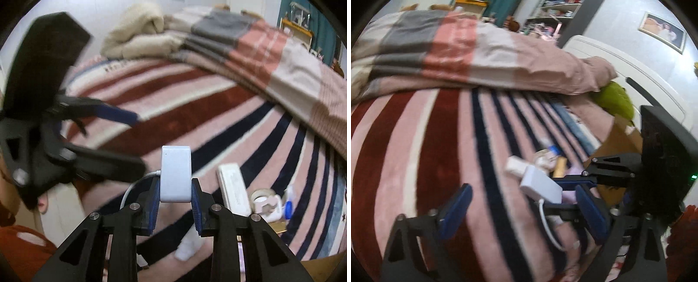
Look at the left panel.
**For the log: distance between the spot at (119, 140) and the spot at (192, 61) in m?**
0.394

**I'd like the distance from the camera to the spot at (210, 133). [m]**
0.231

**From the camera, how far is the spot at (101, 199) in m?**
0.160

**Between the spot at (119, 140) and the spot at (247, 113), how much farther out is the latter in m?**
0.056

